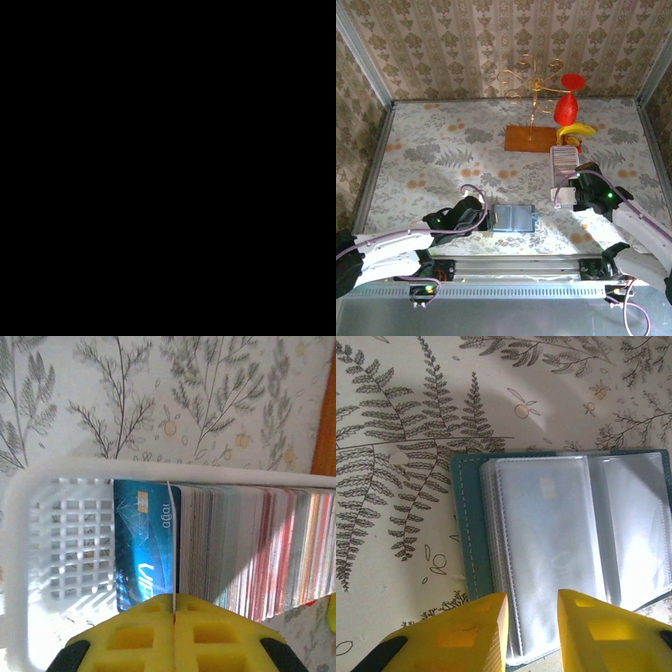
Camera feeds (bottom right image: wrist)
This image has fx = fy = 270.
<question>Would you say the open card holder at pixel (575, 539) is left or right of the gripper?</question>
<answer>Right</answer>
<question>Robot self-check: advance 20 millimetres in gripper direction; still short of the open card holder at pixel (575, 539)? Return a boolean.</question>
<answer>True</answer>
